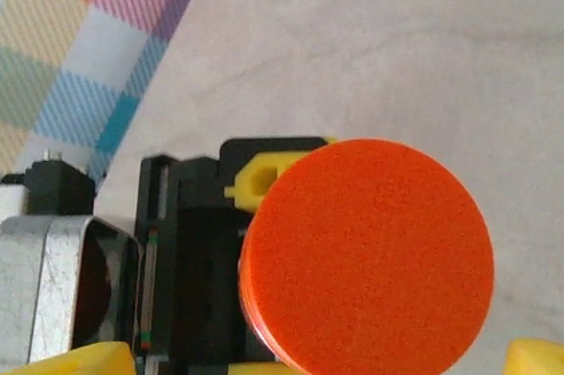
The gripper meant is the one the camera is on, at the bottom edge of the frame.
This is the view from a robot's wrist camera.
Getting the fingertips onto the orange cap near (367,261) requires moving 1.0 centimetres right, 1.2 centimetres up and 1.5 centimetres forward.
